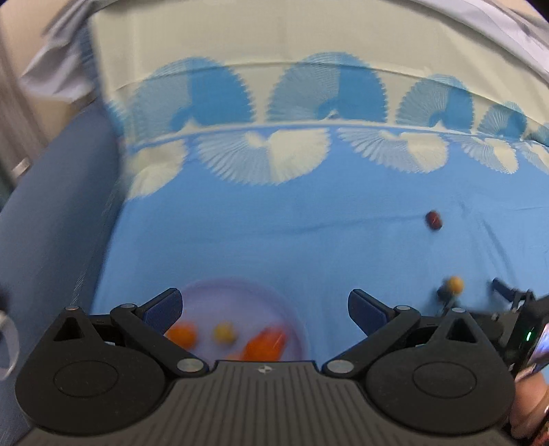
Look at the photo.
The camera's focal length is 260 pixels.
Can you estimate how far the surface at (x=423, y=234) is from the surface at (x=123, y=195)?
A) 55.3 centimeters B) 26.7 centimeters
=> A
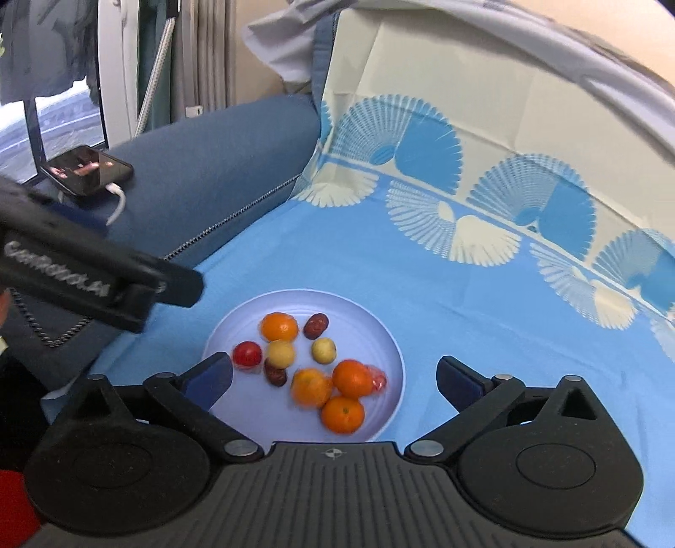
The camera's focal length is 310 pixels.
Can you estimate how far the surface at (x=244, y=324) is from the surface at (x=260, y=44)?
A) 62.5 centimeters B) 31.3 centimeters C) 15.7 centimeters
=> A
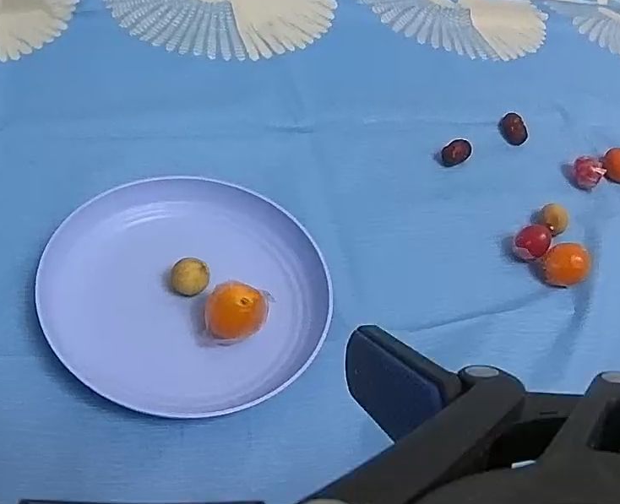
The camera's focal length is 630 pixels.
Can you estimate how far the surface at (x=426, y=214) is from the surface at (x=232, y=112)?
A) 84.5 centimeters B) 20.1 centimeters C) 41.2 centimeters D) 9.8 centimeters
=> B
